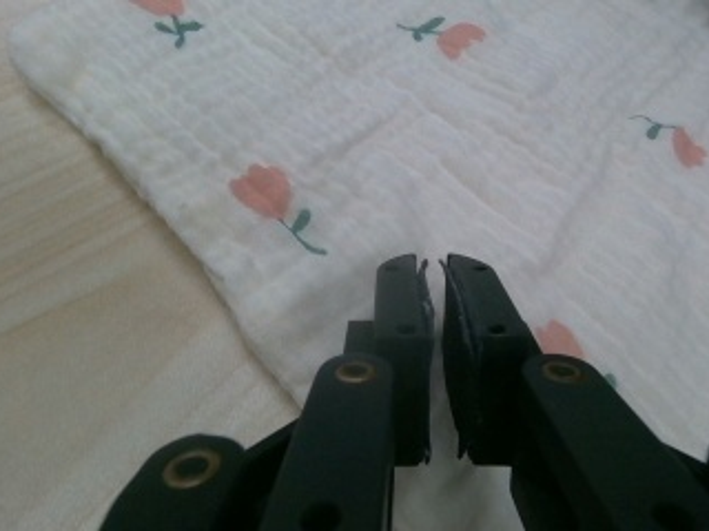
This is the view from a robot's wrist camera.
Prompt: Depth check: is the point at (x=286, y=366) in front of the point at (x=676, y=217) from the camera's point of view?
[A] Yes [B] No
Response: [A] Yes

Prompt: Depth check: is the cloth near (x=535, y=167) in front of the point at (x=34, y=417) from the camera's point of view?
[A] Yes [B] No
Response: [B] No

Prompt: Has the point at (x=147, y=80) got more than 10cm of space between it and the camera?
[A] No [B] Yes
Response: [B] Yes

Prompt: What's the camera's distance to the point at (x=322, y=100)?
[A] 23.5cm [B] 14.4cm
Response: [B] 14.4cm

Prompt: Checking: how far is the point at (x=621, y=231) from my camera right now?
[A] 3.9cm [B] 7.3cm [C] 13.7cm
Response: [C] 13.7cm

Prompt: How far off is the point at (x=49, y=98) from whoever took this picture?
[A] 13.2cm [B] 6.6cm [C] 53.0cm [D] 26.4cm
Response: [A] 13.2cm

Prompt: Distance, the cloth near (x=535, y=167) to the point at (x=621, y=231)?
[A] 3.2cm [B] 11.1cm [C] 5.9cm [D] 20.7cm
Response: [A] 3.2cm

